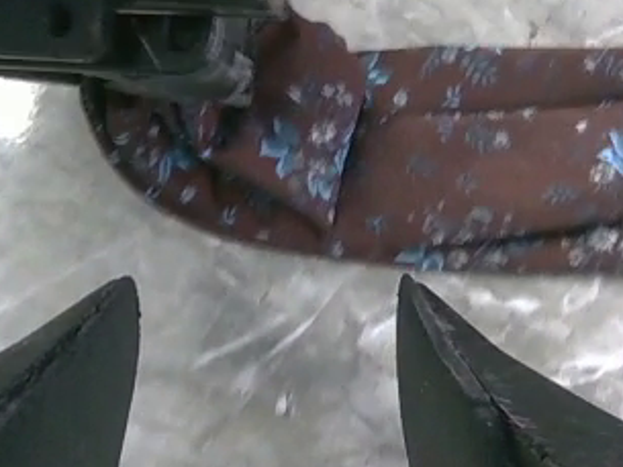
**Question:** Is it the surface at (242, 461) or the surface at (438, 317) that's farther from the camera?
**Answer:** surface at (242, 461)

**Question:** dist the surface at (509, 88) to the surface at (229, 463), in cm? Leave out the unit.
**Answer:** 12

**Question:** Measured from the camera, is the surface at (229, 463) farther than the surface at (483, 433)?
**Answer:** Yes

